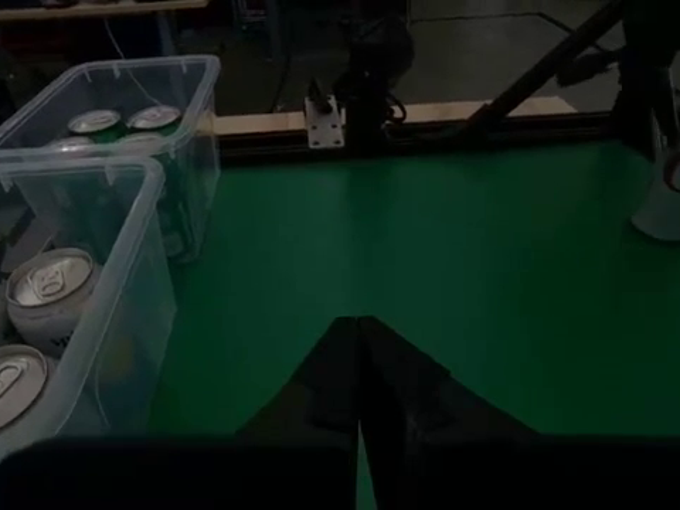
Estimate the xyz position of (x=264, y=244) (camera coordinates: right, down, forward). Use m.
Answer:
(-0.086, -0.012, 0.509)

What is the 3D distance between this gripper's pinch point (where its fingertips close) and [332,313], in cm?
32.0

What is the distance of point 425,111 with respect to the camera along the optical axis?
0.757 m

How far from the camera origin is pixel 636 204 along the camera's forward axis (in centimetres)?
55.6

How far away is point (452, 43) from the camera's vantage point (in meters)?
3.606

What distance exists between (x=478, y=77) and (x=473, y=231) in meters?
2.833

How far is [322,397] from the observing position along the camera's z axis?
67 millimetres

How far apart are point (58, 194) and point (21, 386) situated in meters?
0.213

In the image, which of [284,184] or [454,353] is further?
[284,184]

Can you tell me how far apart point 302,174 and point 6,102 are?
2.079 m

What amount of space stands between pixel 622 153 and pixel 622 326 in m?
0.341

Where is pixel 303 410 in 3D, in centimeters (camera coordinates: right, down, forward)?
(-0.5, 2.1, 6.3)

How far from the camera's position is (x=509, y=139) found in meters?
0.668

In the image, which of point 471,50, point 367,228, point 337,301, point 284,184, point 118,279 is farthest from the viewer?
point 471,50

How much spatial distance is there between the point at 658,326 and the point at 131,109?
0.627 metres

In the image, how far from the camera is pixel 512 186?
0.592 m

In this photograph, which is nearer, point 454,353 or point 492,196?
point 454,353

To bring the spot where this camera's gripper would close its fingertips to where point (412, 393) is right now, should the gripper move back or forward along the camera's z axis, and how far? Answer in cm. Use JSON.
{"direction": "back", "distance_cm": 4.1}

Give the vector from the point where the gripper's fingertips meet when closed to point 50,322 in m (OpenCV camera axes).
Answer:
(-0.180, 0.021, 0.157)

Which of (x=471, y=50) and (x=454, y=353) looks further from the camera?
(x=471, y=50)

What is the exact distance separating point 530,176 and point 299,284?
13.69 inches

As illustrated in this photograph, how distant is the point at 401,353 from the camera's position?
0.085 metres

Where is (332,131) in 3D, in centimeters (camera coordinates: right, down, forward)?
(-1.3, -18.4, 68.4)

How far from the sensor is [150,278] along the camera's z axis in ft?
1.154

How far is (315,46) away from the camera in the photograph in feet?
10.653

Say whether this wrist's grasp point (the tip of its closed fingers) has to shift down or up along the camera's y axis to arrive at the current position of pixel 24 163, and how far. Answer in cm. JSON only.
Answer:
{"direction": "up", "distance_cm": 9.6}

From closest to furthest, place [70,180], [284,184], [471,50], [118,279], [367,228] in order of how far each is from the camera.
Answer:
[118,279] → [70,180] → [367,228] → [284,184] → [471,50]
